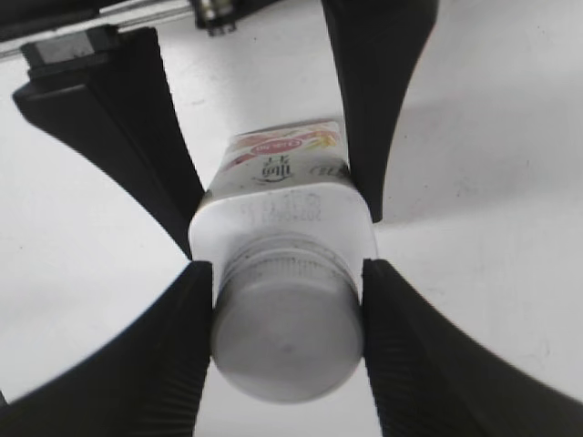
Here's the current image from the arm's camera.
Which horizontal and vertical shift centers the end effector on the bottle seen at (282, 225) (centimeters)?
left: 0.2 cm and up: 1.5 cm

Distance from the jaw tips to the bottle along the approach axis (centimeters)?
1.2 cm

